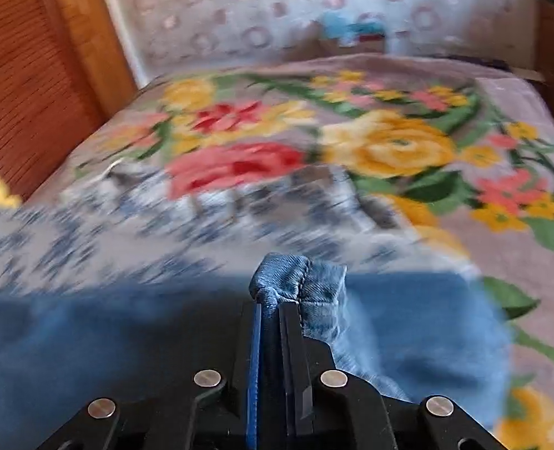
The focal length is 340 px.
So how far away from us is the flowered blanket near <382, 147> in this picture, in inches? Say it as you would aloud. twenty-seven inches
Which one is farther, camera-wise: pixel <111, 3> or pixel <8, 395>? pixel <111, 3>
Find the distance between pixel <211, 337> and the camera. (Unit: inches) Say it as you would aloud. six inches
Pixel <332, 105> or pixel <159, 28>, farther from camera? pixel <159, 28>
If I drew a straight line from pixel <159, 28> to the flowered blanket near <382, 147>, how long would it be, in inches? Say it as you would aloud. sixty-seven inches
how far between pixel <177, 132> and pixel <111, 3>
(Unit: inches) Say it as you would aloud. sixty inches
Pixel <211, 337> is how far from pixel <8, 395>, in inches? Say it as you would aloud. five inches
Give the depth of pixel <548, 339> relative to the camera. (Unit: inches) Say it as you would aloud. fourteen inches
